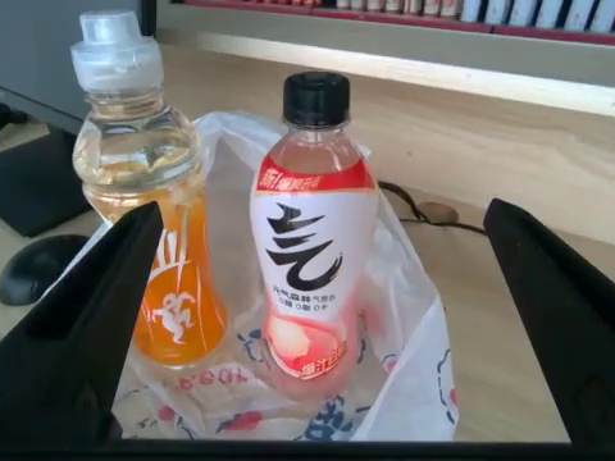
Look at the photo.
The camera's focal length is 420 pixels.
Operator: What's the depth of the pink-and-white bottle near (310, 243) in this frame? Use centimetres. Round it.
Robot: The pink-and-white bottle near (310, 243) lies at roughly 19 cm from the camera.
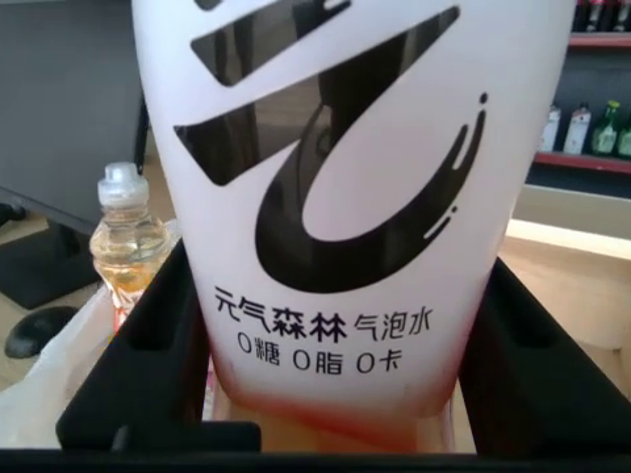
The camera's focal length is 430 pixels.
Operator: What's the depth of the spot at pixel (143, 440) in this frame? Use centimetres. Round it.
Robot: The spot at pixel (143, 440) lies at roughly 6 cm from the camera.
